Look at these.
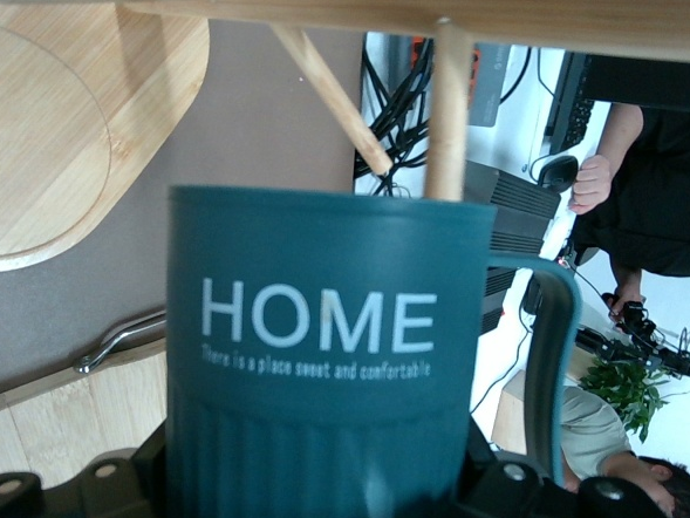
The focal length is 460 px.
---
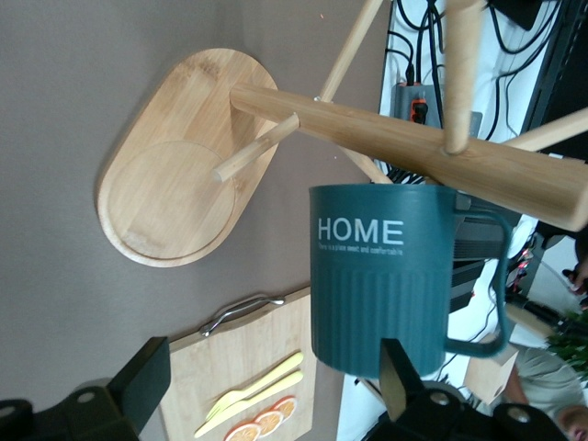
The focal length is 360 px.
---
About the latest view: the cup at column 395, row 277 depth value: 7 in
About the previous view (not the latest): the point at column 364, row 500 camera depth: 3 in
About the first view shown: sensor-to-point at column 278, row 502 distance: 3 in
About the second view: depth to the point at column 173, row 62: 12 in
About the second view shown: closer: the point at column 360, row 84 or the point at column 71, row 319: The point at column 71, row 319
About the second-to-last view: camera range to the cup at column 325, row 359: 3 in
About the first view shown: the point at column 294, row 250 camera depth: 3 in
